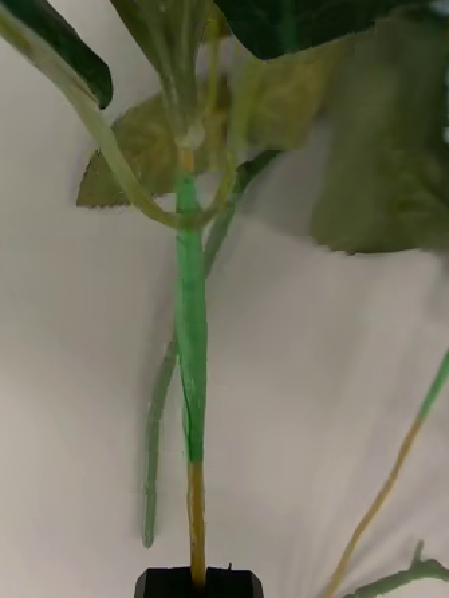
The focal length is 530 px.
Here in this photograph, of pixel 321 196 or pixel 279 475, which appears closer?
pixel 321 196

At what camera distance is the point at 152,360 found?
211mm

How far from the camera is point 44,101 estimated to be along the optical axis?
0.597ft

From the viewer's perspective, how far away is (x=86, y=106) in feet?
0.567

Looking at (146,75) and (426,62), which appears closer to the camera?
(426,62)

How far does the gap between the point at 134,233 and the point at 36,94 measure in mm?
58

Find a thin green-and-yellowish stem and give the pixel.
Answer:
(190, 429)

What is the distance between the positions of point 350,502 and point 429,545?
0.155 ft

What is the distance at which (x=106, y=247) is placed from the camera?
197 mm

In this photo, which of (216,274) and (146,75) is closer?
(146,75)

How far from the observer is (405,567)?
0.811 feet

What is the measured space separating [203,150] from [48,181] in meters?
0.057

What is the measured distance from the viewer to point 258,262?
202 mm

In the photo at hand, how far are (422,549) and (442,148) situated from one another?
0.181m

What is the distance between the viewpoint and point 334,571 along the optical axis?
24.6 centimetres

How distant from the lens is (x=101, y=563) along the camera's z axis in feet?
0.782

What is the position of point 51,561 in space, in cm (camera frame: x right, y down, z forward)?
(-8.1, 12.3, 23.7)

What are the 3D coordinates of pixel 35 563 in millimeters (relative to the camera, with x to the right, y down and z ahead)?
(-89, 125, 237)
